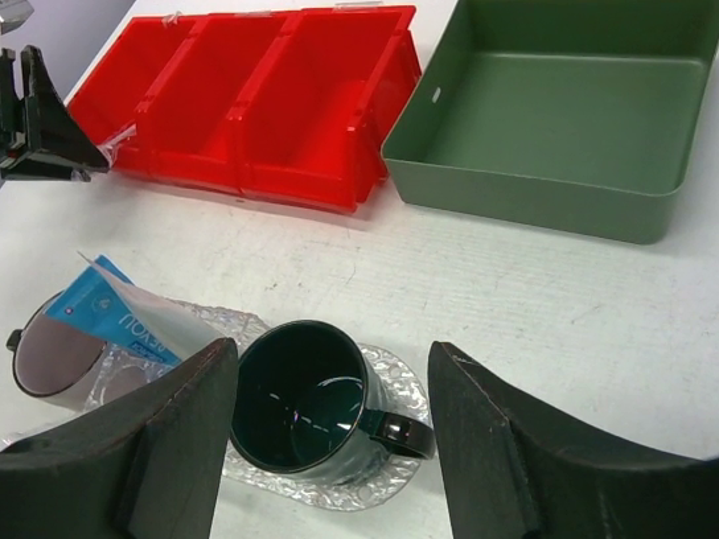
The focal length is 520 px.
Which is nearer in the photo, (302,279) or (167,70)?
(302,279)

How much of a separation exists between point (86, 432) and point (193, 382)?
0.029 metres

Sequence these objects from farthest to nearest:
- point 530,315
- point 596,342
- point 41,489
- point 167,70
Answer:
1. point 167,70
2. point 530,315
3. point 596,342
4. point 41,489

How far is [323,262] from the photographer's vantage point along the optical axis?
17.35 inches

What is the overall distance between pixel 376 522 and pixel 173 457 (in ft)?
0.889

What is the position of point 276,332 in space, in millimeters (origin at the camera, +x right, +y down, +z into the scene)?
(-50, 38, 312)

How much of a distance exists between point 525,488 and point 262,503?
0.322 m

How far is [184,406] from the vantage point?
9.6 cm

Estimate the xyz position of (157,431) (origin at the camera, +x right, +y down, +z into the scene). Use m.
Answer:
(-0.033, 0.026, 0.083)

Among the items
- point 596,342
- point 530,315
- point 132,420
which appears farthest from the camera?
point 530,315

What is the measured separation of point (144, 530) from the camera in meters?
0.077

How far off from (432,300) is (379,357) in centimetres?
5.8

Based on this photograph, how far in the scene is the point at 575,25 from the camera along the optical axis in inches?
17.34

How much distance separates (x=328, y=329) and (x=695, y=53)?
0.364m

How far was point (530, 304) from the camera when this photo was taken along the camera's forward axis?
366 millimetres

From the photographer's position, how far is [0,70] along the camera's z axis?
1.440 ft

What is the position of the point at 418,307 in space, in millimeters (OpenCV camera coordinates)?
(44, 28, 392)

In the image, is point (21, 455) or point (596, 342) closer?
point (21, 455)

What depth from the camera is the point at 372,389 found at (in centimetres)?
28.6

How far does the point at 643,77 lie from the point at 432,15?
0.228 metres

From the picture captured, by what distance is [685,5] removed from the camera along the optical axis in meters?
0.393

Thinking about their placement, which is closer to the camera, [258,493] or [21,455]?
[21,455]

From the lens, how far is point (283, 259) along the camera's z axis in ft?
1.496
